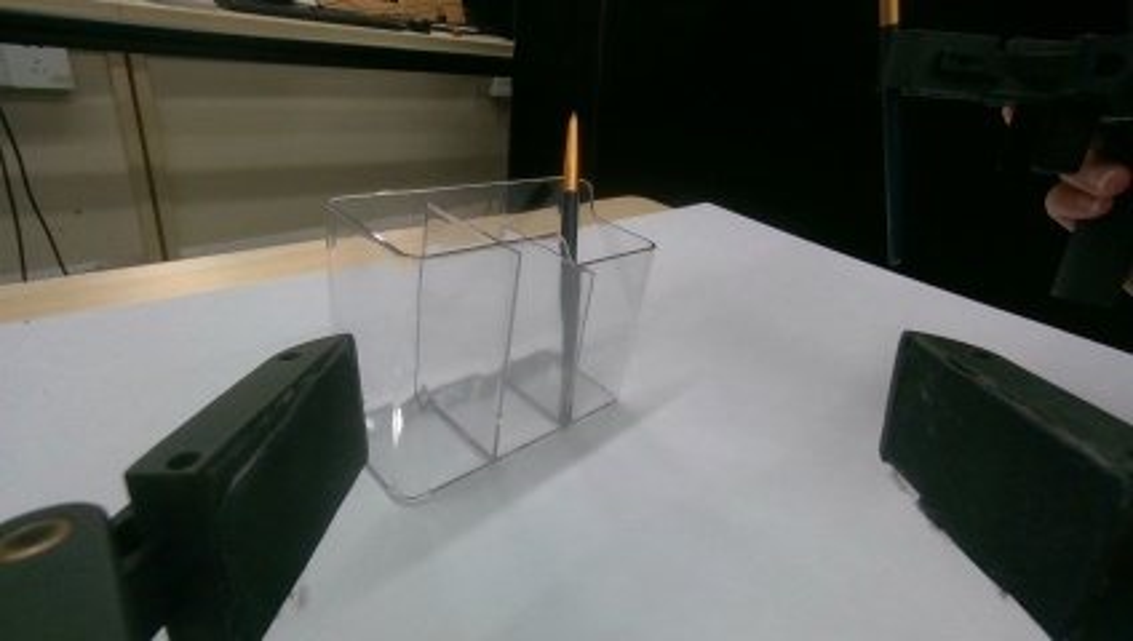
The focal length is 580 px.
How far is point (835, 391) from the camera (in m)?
0.34
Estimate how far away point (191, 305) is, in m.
0.32
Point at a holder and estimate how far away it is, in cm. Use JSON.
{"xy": [490, 324], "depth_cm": 20.1}
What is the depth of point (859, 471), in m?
0.27
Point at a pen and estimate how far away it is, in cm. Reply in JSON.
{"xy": [891, 113], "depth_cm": 25.8}
